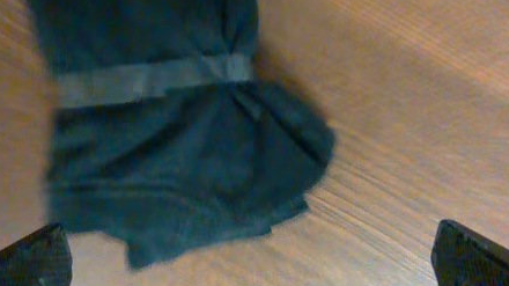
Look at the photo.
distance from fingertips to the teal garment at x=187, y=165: 12 cm
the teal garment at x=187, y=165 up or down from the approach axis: down
